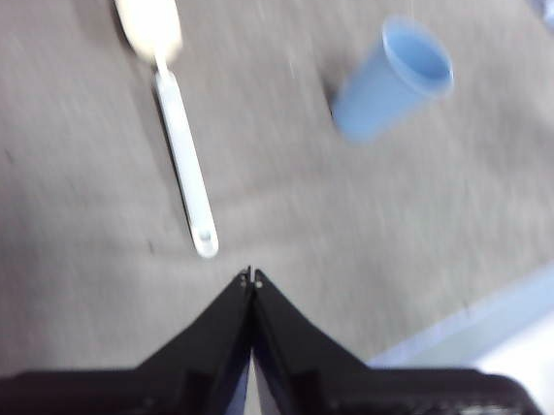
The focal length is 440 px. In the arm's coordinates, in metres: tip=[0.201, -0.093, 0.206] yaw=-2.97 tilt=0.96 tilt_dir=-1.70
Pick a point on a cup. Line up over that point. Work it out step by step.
Cup: at (389, 79)
Where the gripper would land: (136, 381)
Error right in the image ≈ 0.176 m
Error up in the image ≈ 0.248 m
Image right, in the arm's axes = (cos(yaw), sin(yaw)) = (cos(-2.97), sin(-2.97)) = (-0.985, -0.171)
Image up, in the arm's axes = (-sin(yaw), cos(yaw)) = (0.171, -0.985)
Move = error right × image right + error up × image up = 0.176 × (-0.985, -0.171) + 0.248 × (0.171, -0.985) = (-0.131, -0.274) m
New position = tip + move = (0.201, -0.093) + (-0.131, -0.274) = (0.070, -0.367) m
Length of the move = √((-0.131)² + (-0.274)²) = 0.304 m
Lined up already (within 0.02 m)? 0.304 ≥ 0.02, so no
